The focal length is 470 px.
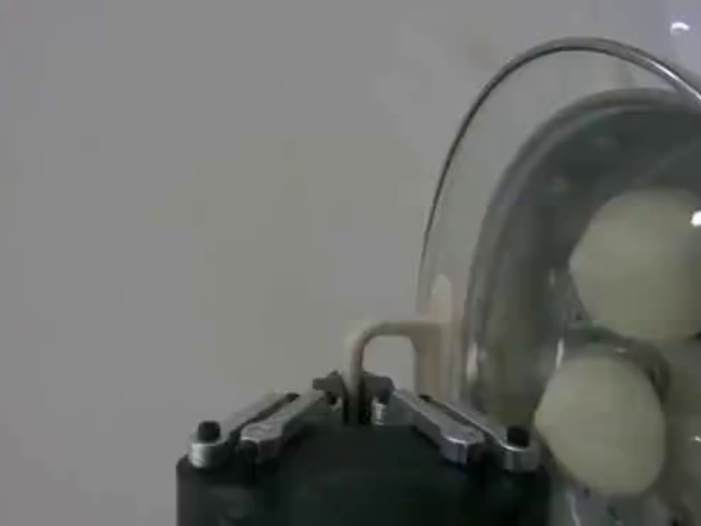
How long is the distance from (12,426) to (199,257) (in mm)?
239

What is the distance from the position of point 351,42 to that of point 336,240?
9.14 inches

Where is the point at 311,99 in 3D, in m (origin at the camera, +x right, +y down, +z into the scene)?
(-0.044, -0.185, 0.531)

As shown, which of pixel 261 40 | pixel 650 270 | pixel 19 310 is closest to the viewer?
pixel 650 270

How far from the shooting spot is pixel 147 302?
0.485 m

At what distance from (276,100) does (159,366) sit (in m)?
0.315

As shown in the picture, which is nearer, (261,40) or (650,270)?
(650,270)

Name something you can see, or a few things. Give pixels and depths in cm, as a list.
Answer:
- buns (651, 263): 21.6 cm

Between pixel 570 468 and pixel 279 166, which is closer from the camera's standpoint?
pixel 570 468

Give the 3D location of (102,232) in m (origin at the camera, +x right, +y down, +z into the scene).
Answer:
(-0.266, -0.033, 0.490)

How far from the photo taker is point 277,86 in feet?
1.736

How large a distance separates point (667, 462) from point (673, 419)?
0.023m

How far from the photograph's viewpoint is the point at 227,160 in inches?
20.25

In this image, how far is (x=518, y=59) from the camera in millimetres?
556

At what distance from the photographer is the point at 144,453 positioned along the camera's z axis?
1.489 feet

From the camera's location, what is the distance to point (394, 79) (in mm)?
543

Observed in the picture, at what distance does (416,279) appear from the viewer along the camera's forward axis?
1.714 feet

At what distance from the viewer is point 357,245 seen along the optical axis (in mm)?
520
